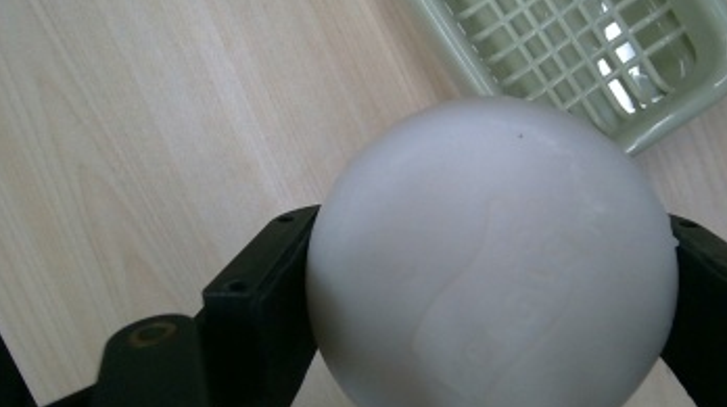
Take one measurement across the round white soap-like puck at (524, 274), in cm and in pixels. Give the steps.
True size ≈ 6.2 cm
Endpoints: (308, 274), (675, 274)
Size in pixels = 675 − 308 = 367 px
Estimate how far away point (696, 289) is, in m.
0.075
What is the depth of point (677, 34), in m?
0.166
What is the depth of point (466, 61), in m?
0.150
